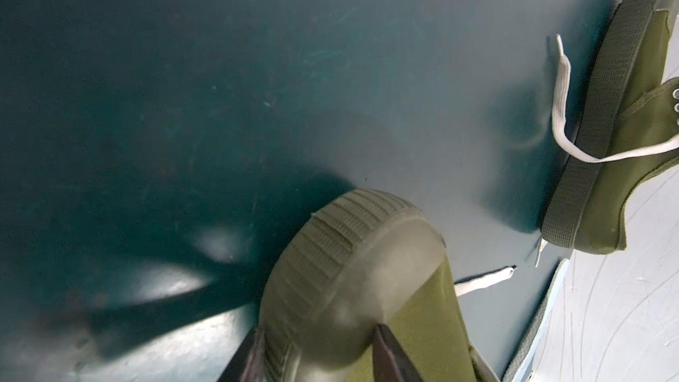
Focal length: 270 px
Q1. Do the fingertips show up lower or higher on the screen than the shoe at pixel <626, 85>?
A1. Lower.

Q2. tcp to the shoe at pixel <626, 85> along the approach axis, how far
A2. 196 millimeters.

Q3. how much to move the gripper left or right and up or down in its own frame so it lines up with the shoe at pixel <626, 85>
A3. Right: 280 millimeters / up: 61 millimeters.

